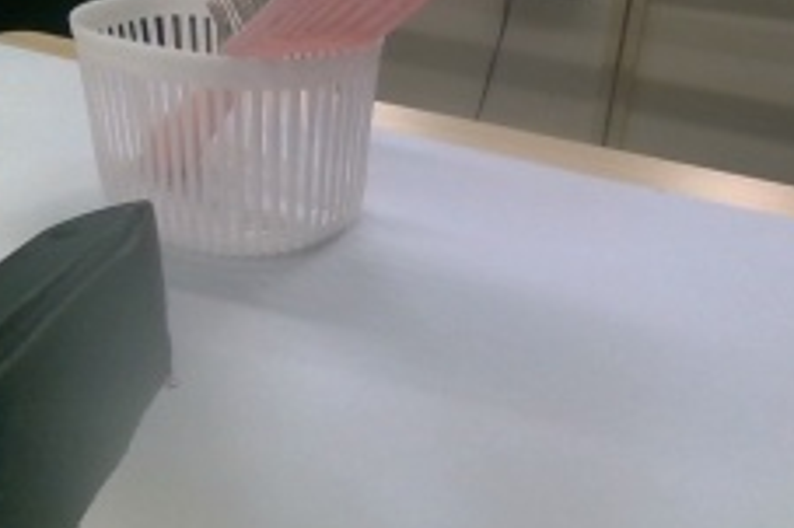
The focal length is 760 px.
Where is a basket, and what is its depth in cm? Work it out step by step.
Pixel: (232, 134)
Edges: (89, 109), (370, 140)
Span in the image = √((370 − 89)² + (140 − 109)²) = 283 px
True span ≈ 12.1 cm
Distance from the camera = focal length × true span ÷ span in the image = 760 × 12.1 ÷ 283 = 32.5 cm
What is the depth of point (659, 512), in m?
0.22
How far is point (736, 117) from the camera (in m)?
1.49
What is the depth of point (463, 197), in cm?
40.8
